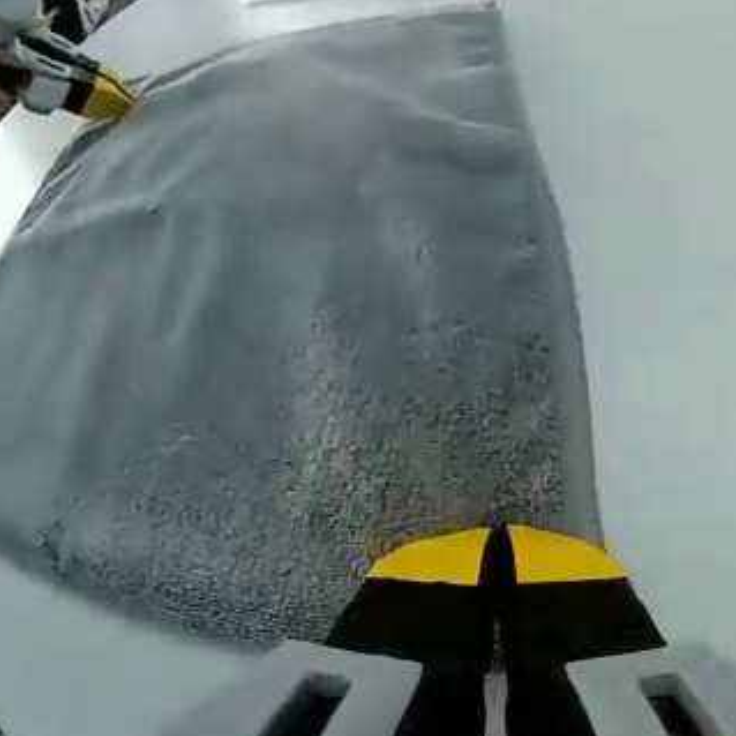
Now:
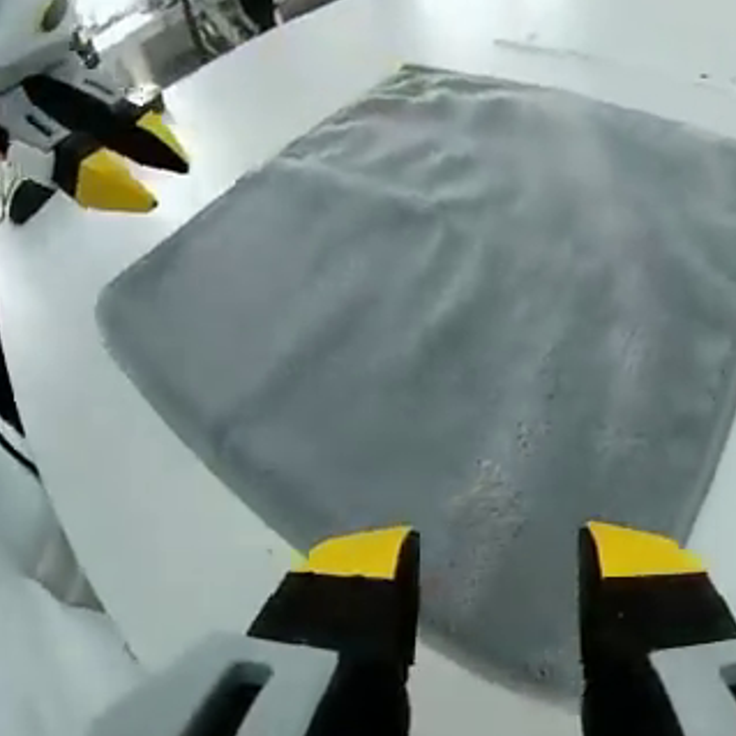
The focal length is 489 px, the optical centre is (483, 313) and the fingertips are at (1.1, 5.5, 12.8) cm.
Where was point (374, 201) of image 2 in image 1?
[106, 225]
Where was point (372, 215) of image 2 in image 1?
[106, 240]
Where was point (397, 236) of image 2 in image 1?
[135, 247]
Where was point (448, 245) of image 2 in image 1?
[184, 228]
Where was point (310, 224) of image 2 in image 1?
[54, 283]
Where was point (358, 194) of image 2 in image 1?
[90, 227]
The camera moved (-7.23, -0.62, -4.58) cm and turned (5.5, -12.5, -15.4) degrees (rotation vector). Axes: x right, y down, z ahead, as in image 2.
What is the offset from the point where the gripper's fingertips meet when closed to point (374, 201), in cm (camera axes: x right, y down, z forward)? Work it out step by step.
Same point in image 1: (106, 225)
Lens distortion: too large to triangulate
Estimated depth ≈ 28.8 cm
Right of the camera ≈ -6.6 cm
Down from the camera ≈ -6.8 cm
From the fingertips = (right, down, depth) - fingertips = (-6.6, -6.8, 28.8) - (1.1, 5.5, 12.8) = (-7.7, -12.3, 16.0) cm
If I closed now, would that point be between the fingertips? no
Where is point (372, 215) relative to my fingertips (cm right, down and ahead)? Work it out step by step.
Same point in image 1: (106, 240)
Lens distortion: too large to triangulate
Estimated depth ≈ 28.0 cm
Right of the camera ≈ -6.5 cm
Down from the camera ≈ -5.8 cm
From the fingertips = (right, down, depth) - fingertips = (-6.5, -5.8, 28.0) - (1.1, 5.5, 12.8) = (-7.6, -11.3, 15.2) cm
If I closed now, would that point be between the fingertips? no
